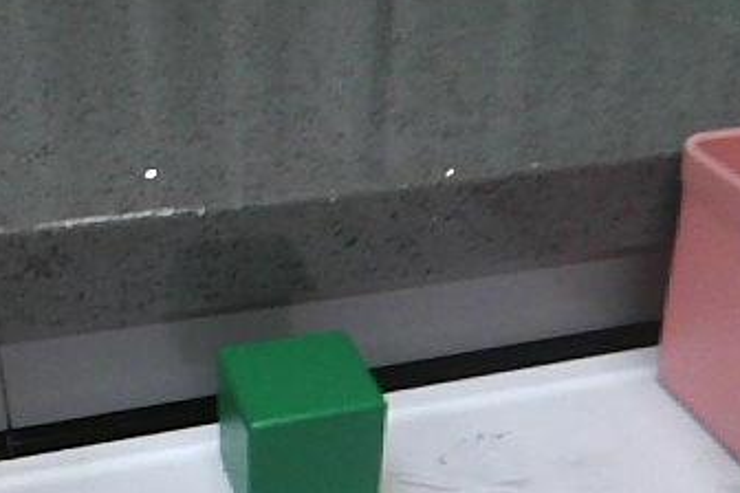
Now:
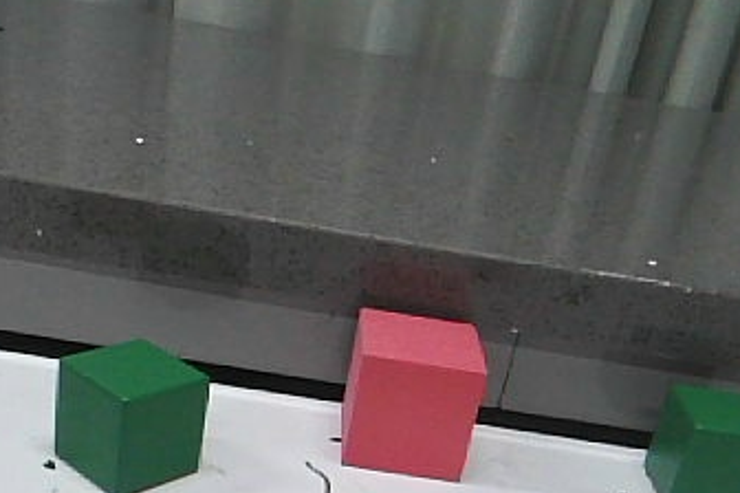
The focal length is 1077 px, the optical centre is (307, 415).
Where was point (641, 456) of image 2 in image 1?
[216, 440]
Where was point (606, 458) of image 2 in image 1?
[169, 462]
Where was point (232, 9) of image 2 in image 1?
out of view
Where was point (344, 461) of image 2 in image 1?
out of view
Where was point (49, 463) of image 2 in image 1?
out of view
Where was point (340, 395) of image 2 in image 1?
out of view
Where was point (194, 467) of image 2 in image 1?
out of view
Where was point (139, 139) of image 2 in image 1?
out of view
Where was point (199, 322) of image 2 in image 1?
out of view
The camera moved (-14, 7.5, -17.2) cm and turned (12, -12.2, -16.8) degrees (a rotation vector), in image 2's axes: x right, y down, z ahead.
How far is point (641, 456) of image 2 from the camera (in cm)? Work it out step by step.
In image 1: (216, 440)
Lens distortion: small
Without the rotation = (216, 440) rotated by (-12, 12.2, 16.8) degrees = (407, 674)
Disparity in x = 407 − 641 = -234 px
Pixels from centre = 407 − 307 = 100 px
Depth = (focal length × move right − pixels from centre × move ahead) ÷ disparity = (1077 × (-14) − 100 × (-17.2)) ÷ (-234) = (-15078 − (-1720)) ÷ (-234) = -13358 ÷ (-234) = 57.1 cm
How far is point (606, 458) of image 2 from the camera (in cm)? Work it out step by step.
In image 1: (169, 462)
Lens distortion: small
Without the rotation = (169, 462) rotated by (-12, 12.2, 16.8) degrees = (355, 681)
Disparity in x = 355 − 606 = -251 px
Pixels from centre = 355 − 307 = 48 px
Depth = (focal length × move right − pixels from centre × move ahead) ÷ disparity = (1077 × (-14) − 48 × (-17.2)) ÷ (-251) = (-15078 − (-825.6)) ÷ (-251) = -14252.4 ÷ (-251) = 56.8 cm
